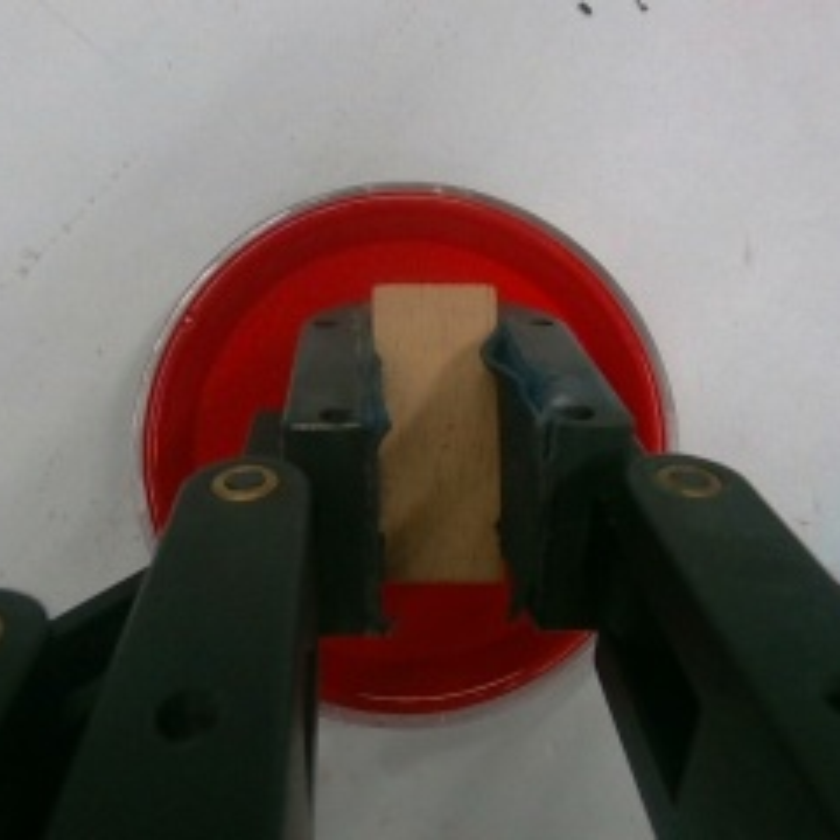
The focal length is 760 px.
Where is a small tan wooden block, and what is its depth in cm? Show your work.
Location: (432, 320)
Endpoints: (433, 284), (441, 578)
Apparent size = sqrt((441 - 433)^2 + (578 - 284)^2) = 294 px
True size: about 3.6 cm
Distance = focal length * true size / apparent size = 760 * 3.6 / 294 = 9.3 cm
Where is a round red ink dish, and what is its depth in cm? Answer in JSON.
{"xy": [365, 236], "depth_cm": 11.5}
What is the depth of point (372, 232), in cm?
11.5
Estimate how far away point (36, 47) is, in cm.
13.1
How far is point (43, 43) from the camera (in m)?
0.13
